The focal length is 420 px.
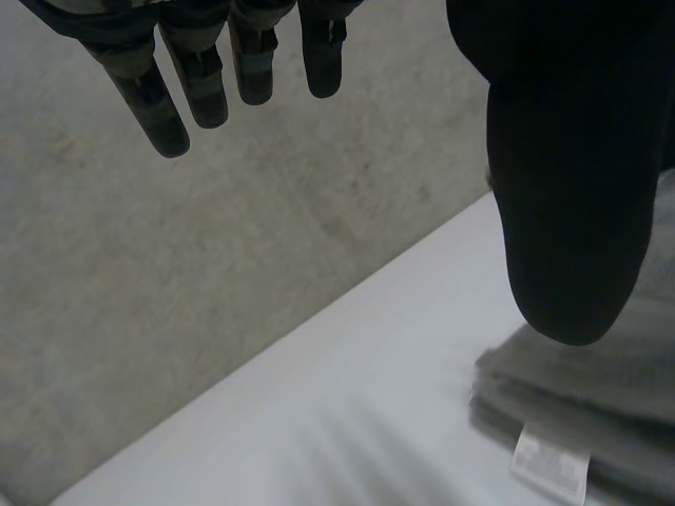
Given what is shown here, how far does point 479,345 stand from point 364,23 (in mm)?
588

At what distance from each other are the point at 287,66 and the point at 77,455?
2.177 feet

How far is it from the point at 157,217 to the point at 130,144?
0.360 ft

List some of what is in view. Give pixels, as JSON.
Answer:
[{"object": "towel", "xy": [601, 389]}]

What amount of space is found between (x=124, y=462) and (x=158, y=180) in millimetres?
401

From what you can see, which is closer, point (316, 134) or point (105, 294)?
point (105, 294)

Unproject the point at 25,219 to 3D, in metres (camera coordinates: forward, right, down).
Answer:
(0.552, -0.421, -0.049)

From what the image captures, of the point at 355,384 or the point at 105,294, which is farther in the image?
the point at 105,294

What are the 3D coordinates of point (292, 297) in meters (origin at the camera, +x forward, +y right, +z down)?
(0.685, -0.076, 0.068)

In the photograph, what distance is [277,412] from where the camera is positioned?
470 mm

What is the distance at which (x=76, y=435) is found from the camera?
1.920ft

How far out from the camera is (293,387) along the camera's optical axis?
0.50m

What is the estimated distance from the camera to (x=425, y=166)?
29.87 inches

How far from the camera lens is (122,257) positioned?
595 mm

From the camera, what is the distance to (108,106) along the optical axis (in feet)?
1.90

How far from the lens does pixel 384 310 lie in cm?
56.2

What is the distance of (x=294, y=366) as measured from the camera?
0.56m
